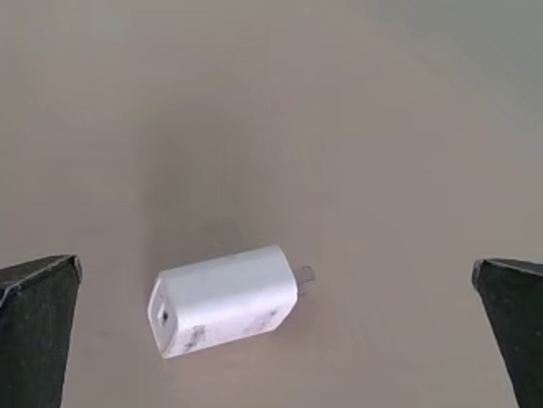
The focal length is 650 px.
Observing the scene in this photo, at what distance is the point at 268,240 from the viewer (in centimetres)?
27.8

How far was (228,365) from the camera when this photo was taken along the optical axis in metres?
0.24

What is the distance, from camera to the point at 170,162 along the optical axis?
0.943ft

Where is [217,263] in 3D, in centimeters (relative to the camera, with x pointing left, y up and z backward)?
(2.0, -2.1, -23.1)

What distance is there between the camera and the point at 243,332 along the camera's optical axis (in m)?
0.24

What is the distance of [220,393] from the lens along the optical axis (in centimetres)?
23.3

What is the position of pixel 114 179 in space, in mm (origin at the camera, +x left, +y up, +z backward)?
(67, 10, -274)

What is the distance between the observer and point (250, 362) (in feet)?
0.80

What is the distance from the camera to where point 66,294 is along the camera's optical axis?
9.6cm

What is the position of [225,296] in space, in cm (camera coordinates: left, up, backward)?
(1.6, -3.2, -22.4)

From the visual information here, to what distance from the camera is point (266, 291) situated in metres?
0.23

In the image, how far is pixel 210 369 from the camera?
0.782 feet
